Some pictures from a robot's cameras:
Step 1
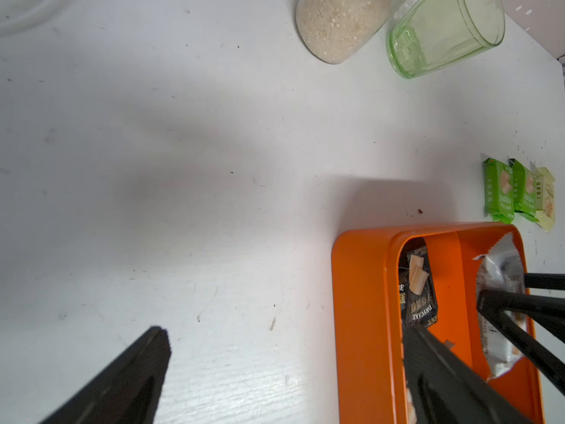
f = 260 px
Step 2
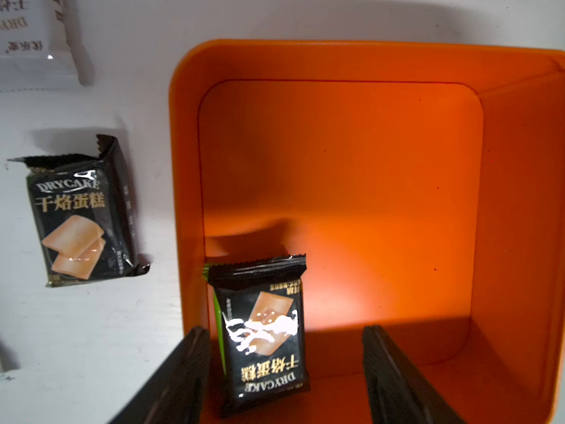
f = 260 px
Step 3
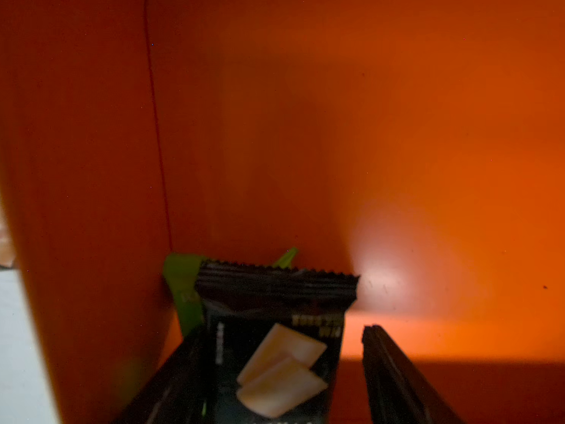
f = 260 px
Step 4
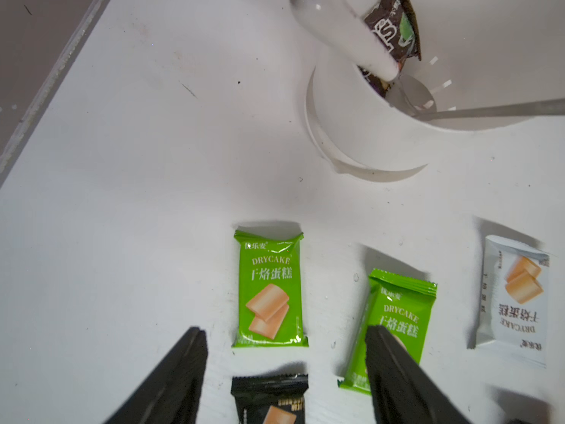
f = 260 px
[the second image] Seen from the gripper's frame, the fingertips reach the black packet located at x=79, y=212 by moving 10.8 cm left, 1.9 cm up and 5.1 cm forward.
